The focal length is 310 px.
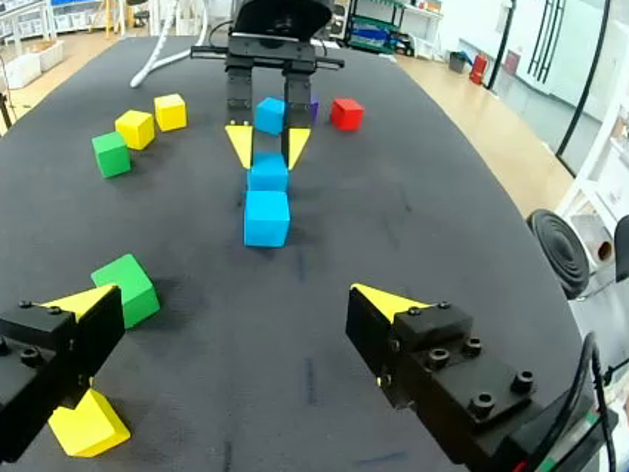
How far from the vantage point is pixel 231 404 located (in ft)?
0.51

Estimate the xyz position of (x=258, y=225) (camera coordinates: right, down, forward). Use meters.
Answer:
(-0.039, -0.007, 0.218)

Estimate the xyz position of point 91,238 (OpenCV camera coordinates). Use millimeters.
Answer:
(-168, 9, 196)

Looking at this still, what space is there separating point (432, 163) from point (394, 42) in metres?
4.21

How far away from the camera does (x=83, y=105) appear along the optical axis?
311 millimetres

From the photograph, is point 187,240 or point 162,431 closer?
point 162,431

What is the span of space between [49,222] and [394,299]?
0.26m

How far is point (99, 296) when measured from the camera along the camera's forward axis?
80mm

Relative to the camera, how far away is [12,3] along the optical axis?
6.450 feet

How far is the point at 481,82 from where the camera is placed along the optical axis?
3.85 meters

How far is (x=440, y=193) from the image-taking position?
0.33 meters

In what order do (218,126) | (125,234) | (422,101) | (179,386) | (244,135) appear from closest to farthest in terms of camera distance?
(179,386) < (125,234) < (244,135) < (218,126) < (422,101)

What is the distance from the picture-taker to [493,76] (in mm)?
3605

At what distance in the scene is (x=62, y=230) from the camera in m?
0.19

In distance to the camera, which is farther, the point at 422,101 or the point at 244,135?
the point at 422,101

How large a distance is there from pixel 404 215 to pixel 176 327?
221 mm

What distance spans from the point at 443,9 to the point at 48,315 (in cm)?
540.8

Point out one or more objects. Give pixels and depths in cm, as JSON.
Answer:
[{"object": "red cube", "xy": [347, 113], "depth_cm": 36.2}]
